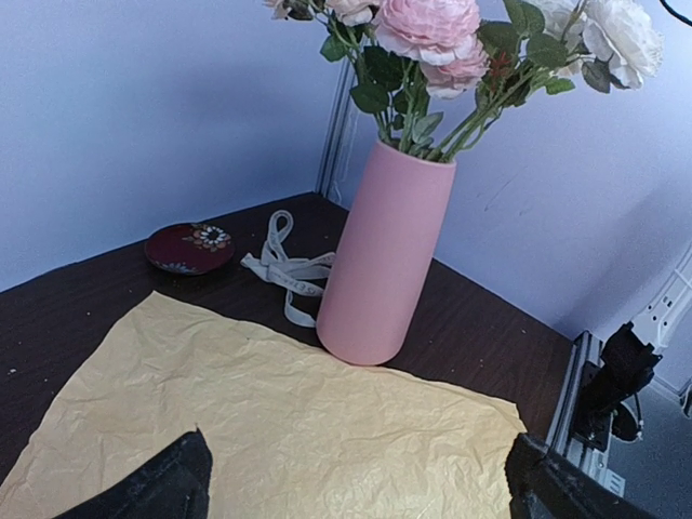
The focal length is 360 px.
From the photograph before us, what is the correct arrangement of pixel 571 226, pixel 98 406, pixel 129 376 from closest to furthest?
pixel 98 406
pixel 129 376
pixel 571 226

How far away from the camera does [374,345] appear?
1.446 feet

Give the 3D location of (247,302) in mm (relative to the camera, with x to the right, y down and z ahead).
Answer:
(-158, 47, 515)

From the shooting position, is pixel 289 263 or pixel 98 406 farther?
pixel 289 263

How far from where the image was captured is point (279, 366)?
43.0cm

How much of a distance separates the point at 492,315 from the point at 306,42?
658mm

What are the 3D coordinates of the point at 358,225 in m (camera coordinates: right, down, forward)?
(0.003, -0.047, 0.380)

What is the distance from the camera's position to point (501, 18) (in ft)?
1.81

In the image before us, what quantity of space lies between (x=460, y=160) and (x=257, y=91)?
0.43 m

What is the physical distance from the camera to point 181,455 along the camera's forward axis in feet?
0.26

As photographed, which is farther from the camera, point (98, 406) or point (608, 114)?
point (608, 114)

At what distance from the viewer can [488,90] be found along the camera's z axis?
0.948 ft

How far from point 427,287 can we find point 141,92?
0.59 m

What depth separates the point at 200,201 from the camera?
66.0 cm

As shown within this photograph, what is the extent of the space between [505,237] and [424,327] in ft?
0.99

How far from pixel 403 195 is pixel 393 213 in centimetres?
2.2

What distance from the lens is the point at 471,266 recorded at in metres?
0.79

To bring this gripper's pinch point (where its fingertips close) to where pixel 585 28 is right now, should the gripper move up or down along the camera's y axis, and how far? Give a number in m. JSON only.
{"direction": "up", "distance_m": 0.215}

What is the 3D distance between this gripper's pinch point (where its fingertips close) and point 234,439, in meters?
0.30

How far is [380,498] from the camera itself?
31.2 cm

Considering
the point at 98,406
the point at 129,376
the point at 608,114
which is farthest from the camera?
the point at 608,114

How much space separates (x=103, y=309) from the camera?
16.68 inches

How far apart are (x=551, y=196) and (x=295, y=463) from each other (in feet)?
2.07

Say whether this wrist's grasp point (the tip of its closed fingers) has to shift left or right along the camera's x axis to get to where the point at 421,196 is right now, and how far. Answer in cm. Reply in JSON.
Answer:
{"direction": "right", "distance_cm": 6.2}

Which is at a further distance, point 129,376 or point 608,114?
point 608,114

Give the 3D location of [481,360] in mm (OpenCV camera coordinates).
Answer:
(193, 138, 523)

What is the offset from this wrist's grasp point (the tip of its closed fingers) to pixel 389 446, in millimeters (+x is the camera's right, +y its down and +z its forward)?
(36, 138, 272)
